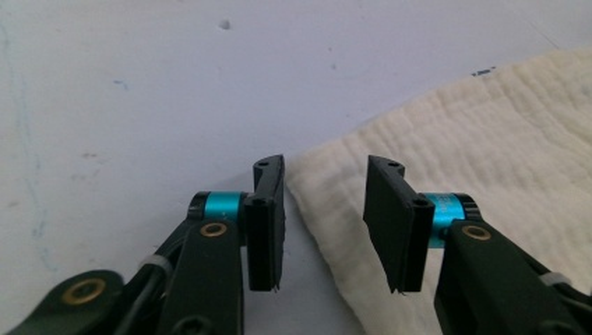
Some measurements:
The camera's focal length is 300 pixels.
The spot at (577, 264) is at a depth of 5in.
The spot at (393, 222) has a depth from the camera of 3in.
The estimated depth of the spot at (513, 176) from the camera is 5in.
